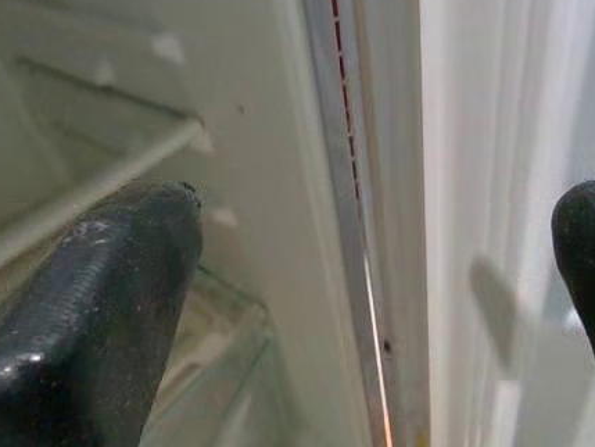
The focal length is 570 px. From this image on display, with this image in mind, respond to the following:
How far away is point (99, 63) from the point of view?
0.39 meters

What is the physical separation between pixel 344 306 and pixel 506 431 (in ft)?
0.44

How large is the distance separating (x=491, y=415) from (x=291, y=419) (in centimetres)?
27.7

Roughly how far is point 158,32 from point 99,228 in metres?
0.28

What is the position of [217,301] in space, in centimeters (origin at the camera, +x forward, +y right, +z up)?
(48.6, -6.7, -6.5)

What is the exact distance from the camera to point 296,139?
0.31 metres

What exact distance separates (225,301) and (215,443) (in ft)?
0.41

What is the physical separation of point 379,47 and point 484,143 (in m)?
0.06

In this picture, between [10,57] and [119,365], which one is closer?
[119,365]

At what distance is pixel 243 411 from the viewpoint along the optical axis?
20.54 inches

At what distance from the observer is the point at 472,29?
0.20 meters

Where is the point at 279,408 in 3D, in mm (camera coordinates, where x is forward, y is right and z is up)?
(576, -17, -183)

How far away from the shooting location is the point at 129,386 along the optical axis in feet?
0.24

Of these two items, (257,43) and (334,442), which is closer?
(257,43)

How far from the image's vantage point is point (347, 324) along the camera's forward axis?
41.2 centimetres

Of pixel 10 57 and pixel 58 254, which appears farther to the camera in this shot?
pixel 10 57

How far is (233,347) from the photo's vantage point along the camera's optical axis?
0.47 metres

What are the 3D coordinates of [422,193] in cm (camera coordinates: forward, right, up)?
(28.1, 6.4, 1.5)

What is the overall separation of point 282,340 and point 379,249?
0.19m

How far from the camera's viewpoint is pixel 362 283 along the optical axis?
14.52 inches

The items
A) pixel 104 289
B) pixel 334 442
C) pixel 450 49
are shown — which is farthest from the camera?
pixel 334 442

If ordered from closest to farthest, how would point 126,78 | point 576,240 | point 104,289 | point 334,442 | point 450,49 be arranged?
1. point 104,289
2. point 576,240
3. point 450,49
4. point 126,78
5. point 334,442

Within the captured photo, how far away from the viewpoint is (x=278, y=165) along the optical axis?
0.34 metres
